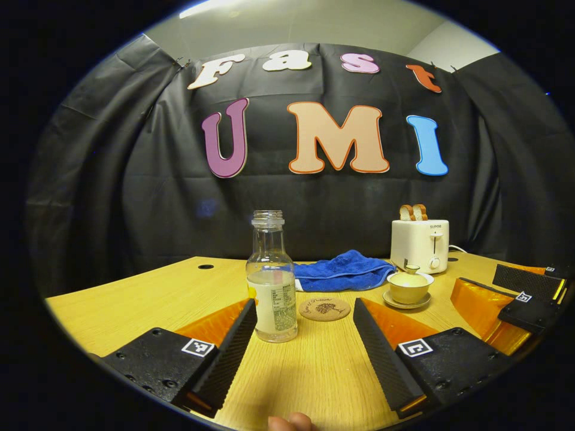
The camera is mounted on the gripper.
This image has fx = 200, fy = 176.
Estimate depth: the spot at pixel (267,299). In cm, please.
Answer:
Its depth is about 19.9cm.
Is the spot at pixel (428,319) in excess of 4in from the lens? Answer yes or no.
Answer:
Yes.
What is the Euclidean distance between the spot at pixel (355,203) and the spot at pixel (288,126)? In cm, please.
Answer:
roughly 37.7cm
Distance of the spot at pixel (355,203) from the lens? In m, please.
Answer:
The depth is 0.595m.
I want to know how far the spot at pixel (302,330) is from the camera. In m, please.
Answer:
Maybe 0.242m.
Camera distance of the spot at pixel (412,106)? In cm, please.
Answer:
The spot at pixel (412,106) sits about 54.0cm away.
